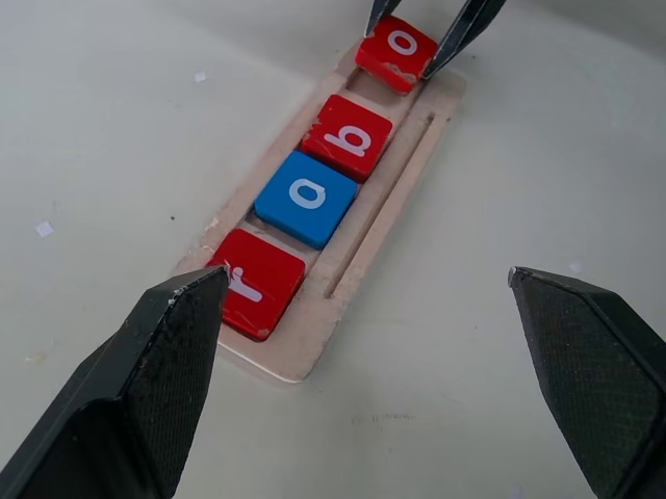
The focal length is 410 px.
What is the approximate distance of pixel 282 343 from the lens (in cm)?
14.3

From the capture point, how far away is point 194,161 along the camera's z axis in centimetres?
17.4

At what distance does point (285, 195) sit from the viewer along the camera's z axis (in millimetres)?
161

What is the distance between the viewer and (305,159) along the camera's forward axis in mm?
169

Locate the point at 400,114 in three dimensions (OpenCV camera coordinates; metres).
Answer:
(0.032, -0.065, 0.194)

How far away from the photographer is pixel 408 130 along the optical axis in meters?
0.19

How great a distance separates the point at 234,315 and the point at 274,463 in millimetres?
49

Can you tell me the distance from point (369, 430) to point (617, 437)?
0.08 metres

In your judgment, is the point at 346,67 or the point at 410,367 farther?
the point at 346,67

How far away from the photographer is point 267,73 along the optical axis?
199mm

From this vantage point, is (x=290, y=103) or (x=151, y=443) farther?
(x=290, y=103)

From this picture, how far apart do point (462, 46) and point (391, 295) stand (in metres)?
0.12

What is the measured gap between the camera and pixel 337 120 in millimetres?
178

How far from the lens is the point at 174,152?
0.571 ft

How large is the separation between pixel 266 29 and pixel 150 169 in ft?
0.33

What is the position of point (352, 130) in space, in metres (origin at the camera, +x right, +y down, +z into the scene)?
(0.009, -0.052, 0.177)

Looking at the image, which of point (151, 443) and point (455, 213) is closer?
point (151, 443)

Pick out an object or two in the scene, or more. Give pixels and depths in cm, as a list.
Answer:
- wooden tray (389, 214): 16.9 cm
